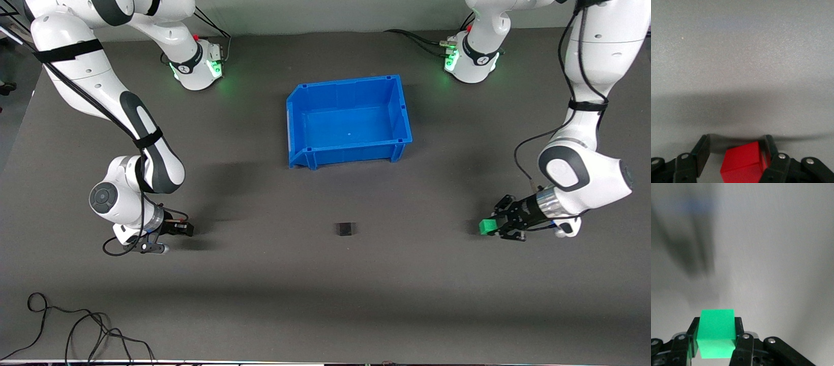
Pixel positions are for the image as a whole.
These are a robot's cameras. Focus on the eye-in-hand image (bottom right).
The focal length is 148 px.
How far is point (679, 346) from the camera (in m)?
0.105
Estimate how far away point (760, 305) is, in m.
0.246
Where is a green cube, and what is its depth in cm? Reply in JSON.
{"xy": [716, 332], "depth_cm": 13.3}
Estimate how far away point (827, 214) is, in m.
0.168
